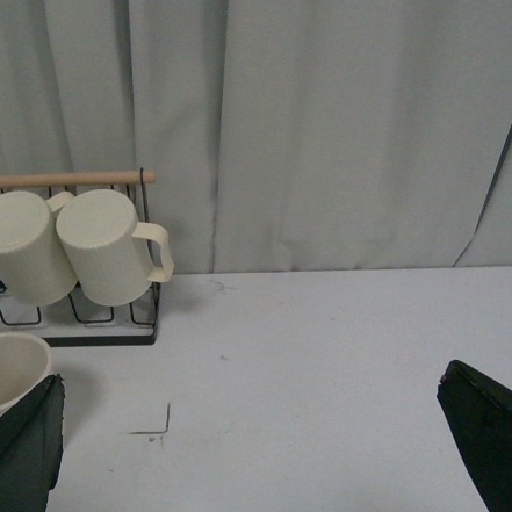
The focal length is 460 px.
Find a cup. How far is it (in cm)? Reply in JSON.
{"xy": [103, 236], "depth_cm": 41.5}
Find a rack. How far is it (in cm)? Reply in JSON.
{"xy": [103, 326], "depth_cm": 53.3}
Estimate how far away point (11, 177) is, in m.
0.48
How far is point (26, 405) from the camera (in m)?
0.09
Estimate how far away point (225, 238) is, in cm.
59.8
